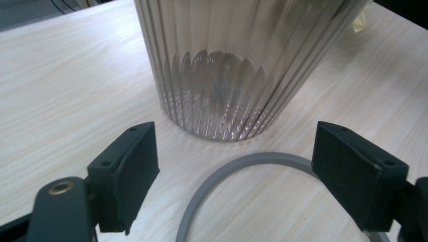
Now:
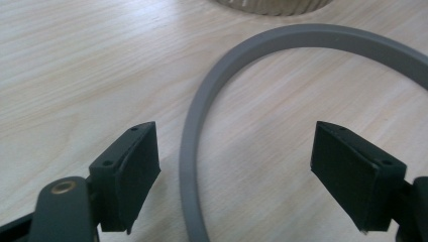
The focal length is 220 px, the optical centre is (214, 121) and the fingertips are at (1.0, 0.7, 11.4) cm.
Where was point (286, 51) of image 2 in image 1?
[240, 171]
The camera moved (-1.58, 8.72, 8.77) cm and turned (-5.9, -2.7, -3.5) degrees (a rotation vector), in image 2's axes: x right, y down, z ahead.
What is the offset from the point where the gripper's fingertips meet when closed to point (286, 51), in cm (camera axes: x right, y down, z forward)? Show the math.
Match in image 1: (240, 171)
Lens distortion: small
With the camera's turn undone = (240, 171) rotated by (5.9, 2.7, 3.5) degrees = (248, 150)
Shift in y = 150 - 51 = 99 px
Pixels from centre = 150 - 121 = 29 px
Depth = (focal length * move down - pixels from centre * move ahead) / shift = (220 * 8.72 - 29 * 8.77) / 99 = (1918.4 - 254.33) / 99 = 1664.07 / 99 = 16.8 cm
Right of the camera = (x - centre x) * depth / focal length = (286 - 214) * 16.8 / 220 = 5.5 cm
Down from the camera = (y - centre y) * depth / focal length = (51 - 121) * 16.8 / 220 = -5.3 cm
From the fingertips = (right, down, depth) - fingertips = (5.5, -5.3, 16.8) - (1.0, 0.7, 11.4) = (4.5, -6.0, 5.4) cm
Is that point where the fingertips would close? no
